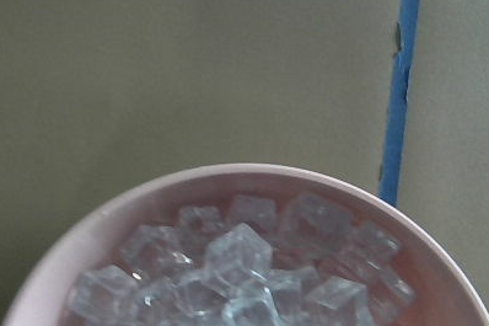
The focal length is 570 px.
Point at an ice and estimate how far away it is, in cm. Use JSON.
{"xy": [101, 290], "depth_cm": 25.6}
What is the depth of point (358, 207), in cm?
22.8
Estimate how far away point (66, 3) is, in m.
0.314
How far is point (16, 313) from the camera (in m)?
0.213
